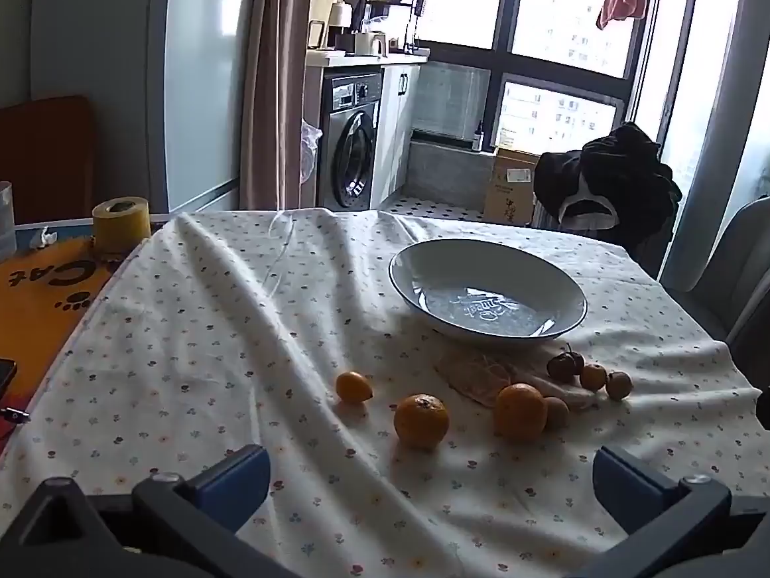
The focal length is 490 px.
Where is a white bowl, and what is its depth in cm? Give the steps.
Position in the image: (477, 291)
Edge pixels: (391, 279), (586, 307)
Span in the image = sqrt((586 - 391)^2 + (307 - 279)^2) = 197 px
Physical span: about 20.1 cm
Depth = focal length * physical span / span in the image = 490 * 20.1 / 197 = 50.0 cm
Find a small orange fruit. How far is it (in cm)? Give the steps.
Position in the image: (422, 420)
Edge pixels: (395, 414), (448, 428)
Span in the image = sqrt((448 - 395)^2 + (428 - 414)^2) = 55 px
Physical span: about 3.8 cm
Depth = focal length * physical span / span in the image = 490 * 3.8 / 55 = 33.9 cm
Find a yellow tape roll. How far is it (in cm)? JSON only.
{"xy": [120, 222], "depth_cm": 51.7}
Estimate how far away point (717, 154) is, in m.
1.239
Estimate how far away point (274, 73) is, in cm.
118.3
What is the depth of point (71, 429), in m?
0.294
